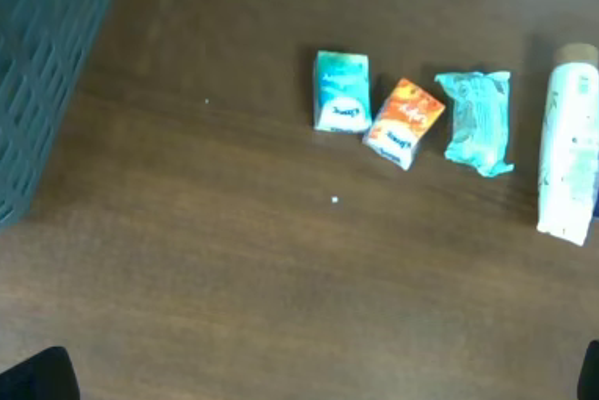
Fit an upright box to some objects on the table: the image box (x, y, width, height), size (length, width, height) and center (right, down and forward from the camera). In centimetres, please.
- teal wrapped packet: [314, 50, 58, 83]; [7.5, 5.0, 3.2]; [3.9, -10.0, 49.0] cm
- orange small packet: [364, 78, 81, 91]; [7.6, 5.1, 3.2]; [9.9, -7.2, 49.3] cm

